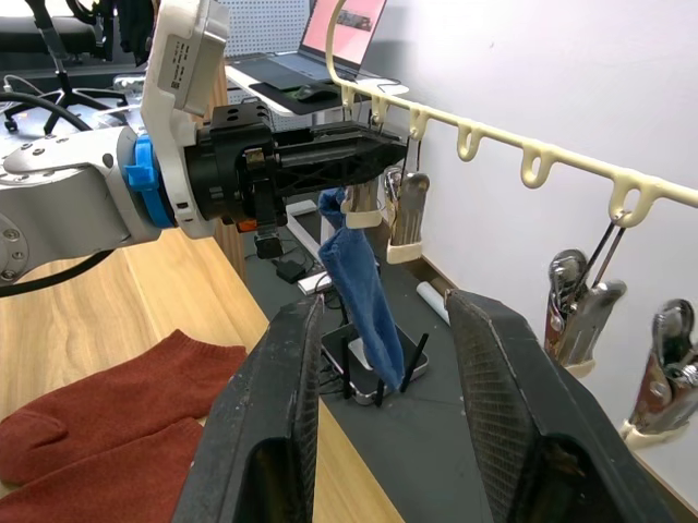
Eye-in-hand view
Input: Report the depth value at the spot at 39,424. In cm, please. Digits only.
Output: 31
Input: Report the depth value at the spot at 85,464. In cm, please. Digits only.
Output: 30
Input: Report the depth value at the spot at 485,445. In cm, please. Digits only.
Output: 8
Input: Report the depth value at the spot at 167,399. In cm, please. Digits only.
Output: 35
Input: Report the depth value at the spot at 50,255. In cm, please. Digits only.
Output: 23
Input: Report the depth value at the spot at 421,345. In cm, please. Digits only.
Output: 101
